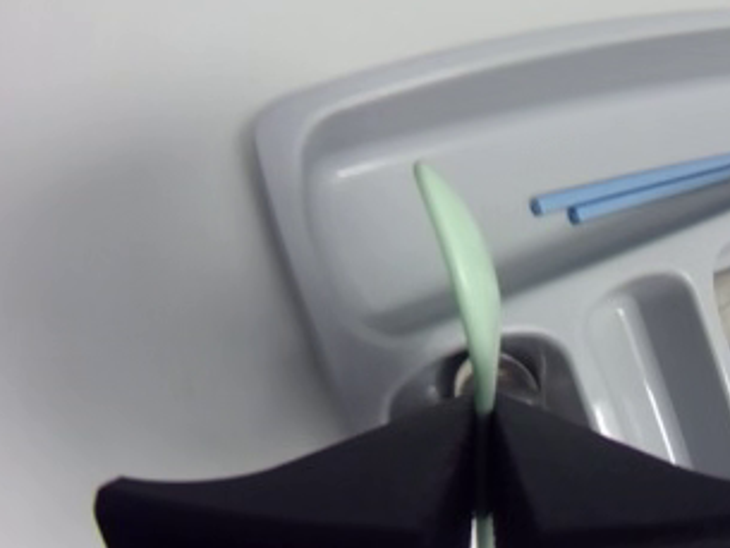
Q1. At what distance from the camera does the organizer at 300,218 appear (cm)? Answer in JSON.
A1. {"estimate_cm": 16.4}

Q2. Depth reading at pixel 424,285 (cm)? Answer in JSON.
A2. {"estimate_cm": 19.4}

Q3. Camera distance of pixel 331,355 (cm)? Answer in JSON.
A3. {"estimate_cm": 15.7}

Q4. How far is pixel 111,360 from me, looking through this camera (cm)? Answer in JSON.
A4. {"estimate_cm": 17.8}

